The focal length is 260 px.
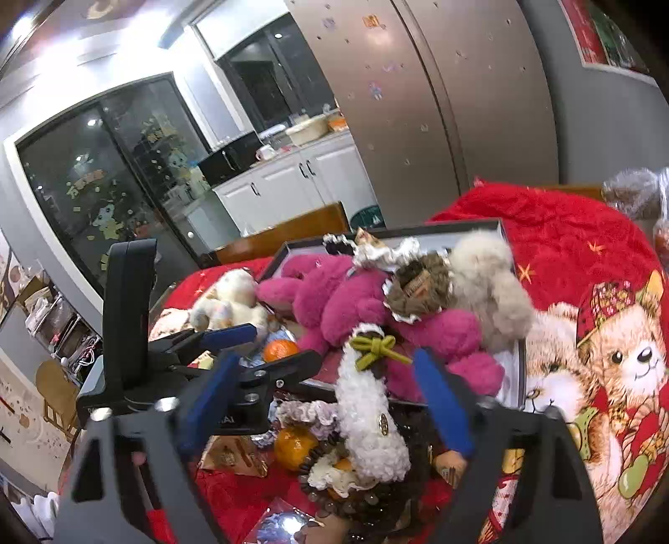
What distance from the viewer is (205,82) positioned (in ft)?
5.12

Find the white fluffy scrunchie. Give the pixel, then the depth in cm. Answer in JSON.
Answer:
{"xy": [370, 414], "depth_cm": 12.8}

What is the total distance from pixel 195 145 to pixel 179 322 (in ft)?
7.11

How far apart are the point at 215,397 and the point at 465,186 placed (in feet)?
3.83

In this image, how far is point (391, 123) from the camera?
87.6 cm

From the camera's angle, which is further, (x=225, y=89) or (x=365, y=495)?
(x=225, y=89)

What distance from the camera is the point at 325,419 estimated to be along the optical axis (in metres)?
0.16

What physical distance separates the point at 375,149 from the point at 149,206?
1627 millimetres

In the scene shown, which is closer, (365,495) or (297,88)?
(365,495)

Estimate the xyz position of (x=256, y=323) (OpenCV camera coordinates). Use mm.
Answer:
(-79, 48, 275)

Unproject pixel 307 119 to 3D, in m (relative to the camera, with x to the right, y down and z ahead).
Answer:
(-0.138, -1.087, 1.502)

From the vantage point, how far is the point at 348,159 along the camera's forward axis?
1.45m

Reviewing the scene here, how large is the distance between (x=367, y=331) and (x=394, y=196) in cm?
106.0

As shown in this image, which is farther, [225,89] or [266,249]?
[225,89]

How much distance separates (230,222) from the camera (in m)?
2.25

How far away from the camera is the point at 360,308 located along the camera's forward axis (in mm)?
205

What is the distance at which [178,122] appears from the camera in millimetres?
1710

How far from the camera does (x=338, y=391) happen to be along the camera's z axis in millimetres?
151
